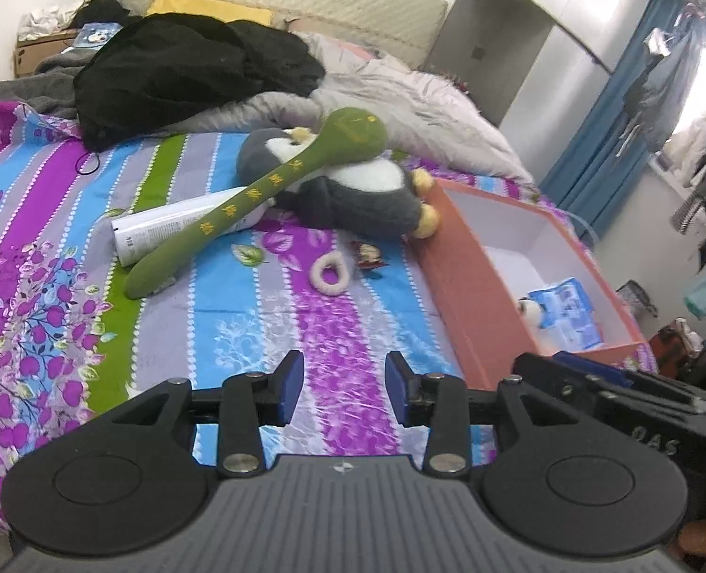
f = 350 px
Which is the more faraway one, the surface at (600, 339) or the surface at (206, 374)?
Answer:
The surface at (600, 339).
If I'm looking through this camera, how far away is the surface at (117, 291)?
Answer:
33.7cm.
I need the actual distance from the surface at (584, 186) to the surface at (589, 75), not the on-screen one.
Answer:
80.4cm.
Which is the closer of the two, the surface at (589, 75) or the surface at (612, 352)?
Answer:
The surface at (612, 352).
Which object lies further away from the lens, the surface at (389, 433) or the surface at (584, 186)?
Answer:
The surface at (584, 186).
What's the distance between the surface at (600, 339) and the surface at (389, 433)?
Answer:
38.8cm.
